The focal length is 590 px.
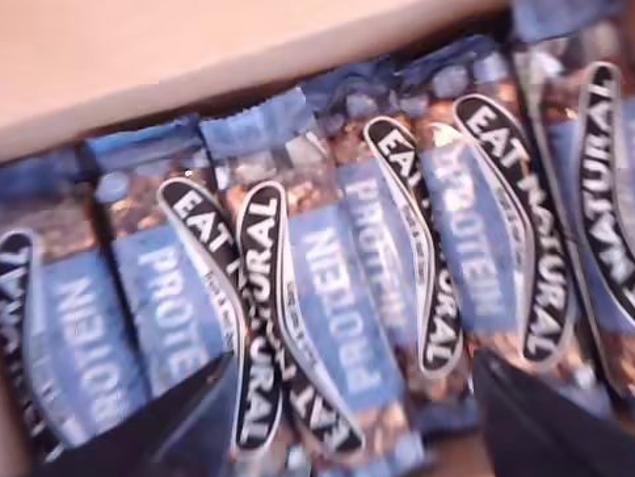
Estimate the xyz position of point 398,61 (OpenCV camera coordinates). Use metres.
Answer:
(0.028, -0.062, 0.209)

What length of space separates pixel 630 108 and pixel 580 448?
5.12 inches

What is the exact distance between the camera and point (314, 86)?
8.08 inches

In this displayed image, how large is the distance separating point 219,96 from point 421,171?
0.07 metres

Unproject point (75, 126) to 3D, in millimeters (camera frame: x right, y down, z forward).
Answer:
(-73, -33, 181)

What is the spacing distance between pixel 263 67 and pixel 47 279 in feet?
0.31

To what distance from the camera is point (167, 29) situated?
15.5 cm

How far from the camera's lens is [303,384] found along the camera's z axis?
192 mm

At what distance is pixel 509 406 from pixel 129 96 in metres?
0.13

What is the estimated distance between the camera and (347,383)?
0.625ft

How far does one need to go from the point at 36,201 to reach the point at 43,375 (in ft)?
0.18

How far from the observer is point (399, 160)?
0.20 m

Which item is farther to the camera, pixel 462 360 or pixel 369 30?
pixel 462 360

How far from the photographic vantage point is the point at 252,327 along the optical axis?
0.19 m

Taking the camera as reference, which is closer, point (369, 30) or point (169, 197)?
point (369, 30)

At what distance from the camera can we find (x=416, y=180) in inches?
8.10

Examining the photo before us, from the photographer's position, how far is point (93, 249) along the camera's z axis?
193 millimetres

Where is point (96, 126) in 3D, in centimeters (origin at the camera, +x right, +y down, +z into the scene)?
(-6.9, -3.5, 18.8)

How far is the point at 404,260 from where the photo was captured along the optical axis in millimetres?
206
